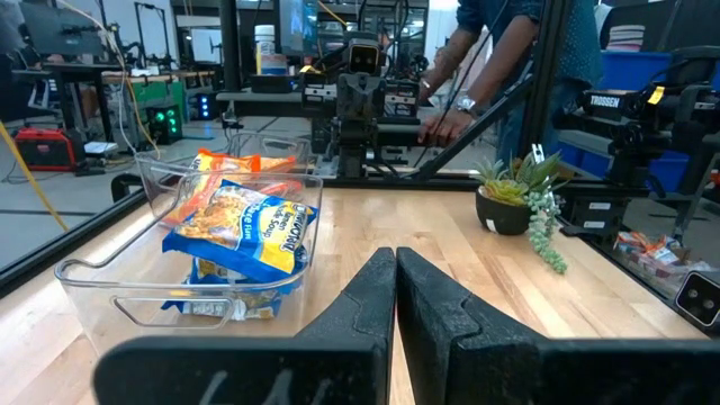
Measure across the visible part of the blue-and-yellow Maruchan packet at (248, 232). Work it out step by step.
Actual size: about 10.3 cm
Opposite edges: (192, 215), (297, 248)
Apparent size = sqrt((297 - 192)^2 + (248 - 215)^2) = 110 px
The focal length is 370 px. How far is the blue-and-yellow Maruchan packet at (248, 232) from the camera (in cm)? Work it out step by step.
Depth = focal length * actual size / apparent size = 370 * 10.3 / 110 = 34.6 cm
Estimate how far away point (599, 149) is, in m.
2.249
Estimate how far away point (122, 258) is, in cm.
45.5
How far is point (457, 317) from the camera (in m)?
0.065
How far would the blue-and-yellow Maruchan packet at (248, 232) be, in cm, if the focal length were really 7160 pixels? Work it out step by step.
Depth = focal length * actual size / apparent size = 7160 * 10.3 / 110 = 670.4 cm
